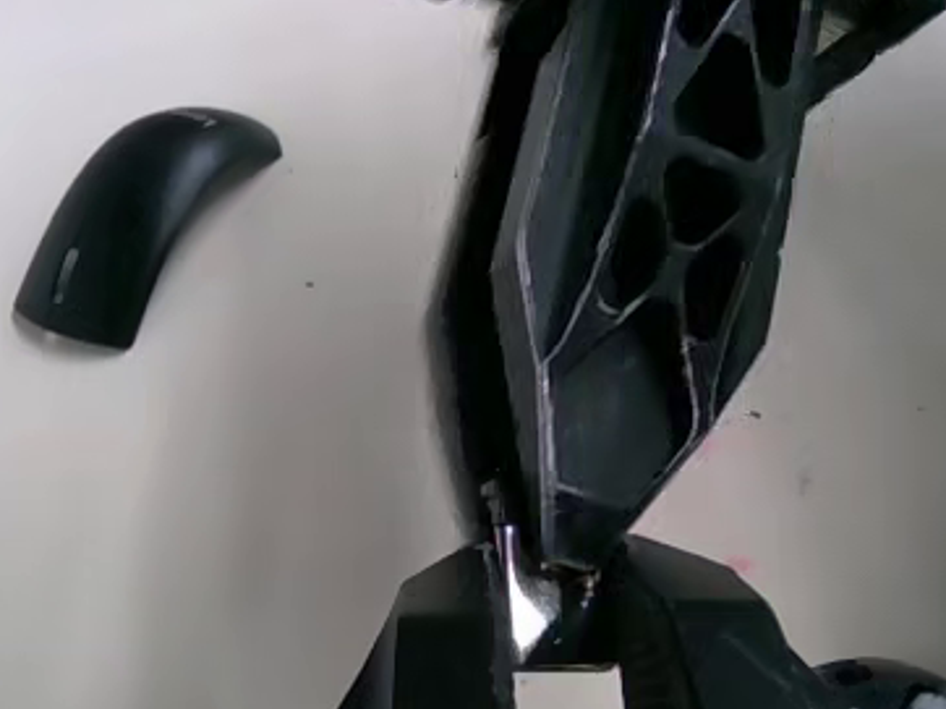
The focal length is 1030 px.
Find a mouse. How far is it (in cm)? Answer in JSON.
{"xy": [163, 168], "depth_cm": 36.2}
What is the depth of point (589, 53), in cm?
10.2
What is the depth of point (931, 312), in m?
0.28
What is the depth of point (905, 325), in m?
0.28
